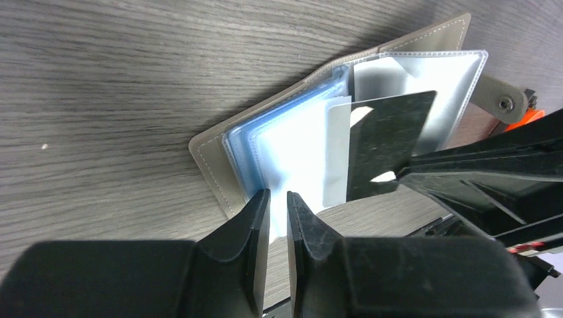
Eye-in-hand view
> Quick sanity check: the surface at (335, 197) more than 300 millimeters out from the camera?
No.
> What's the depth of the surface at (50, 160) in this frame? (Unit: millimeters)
91
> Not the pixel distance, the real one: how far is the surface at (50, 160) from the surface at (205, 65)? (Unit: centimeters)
5.9
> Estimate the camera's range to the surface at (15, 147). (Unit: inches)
3.3
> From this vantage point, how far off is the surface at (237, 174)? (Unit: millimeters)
133
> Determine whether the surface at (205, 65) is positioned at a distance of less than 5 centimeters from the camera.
No.
